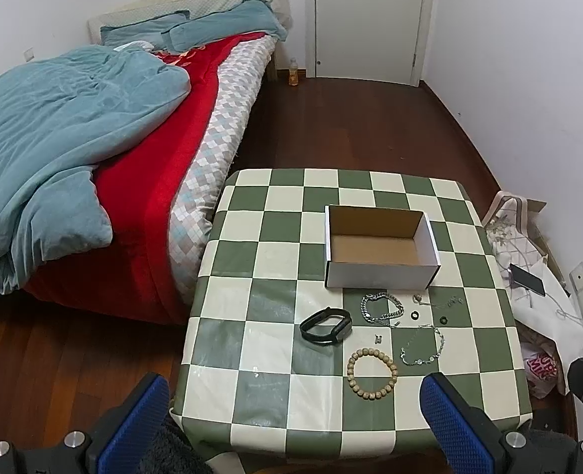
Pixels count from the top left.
How far is the surface at (167, 307) to the surface at (127, 208)? I need it in metres. Somewhere around 0.244 m.
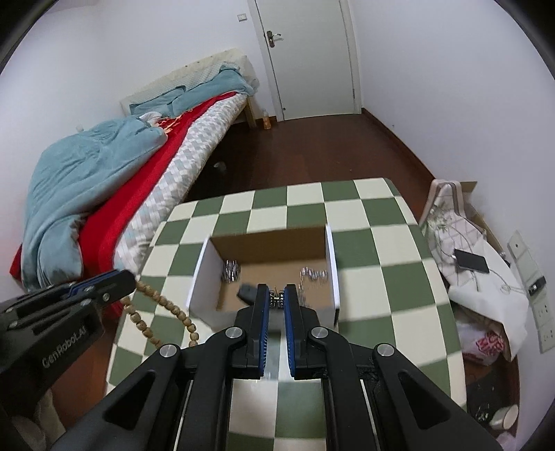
How far is the surface at (179, 149) to the surface at (193, 270)? I need it in metres. Somewhere around 0.626 m.
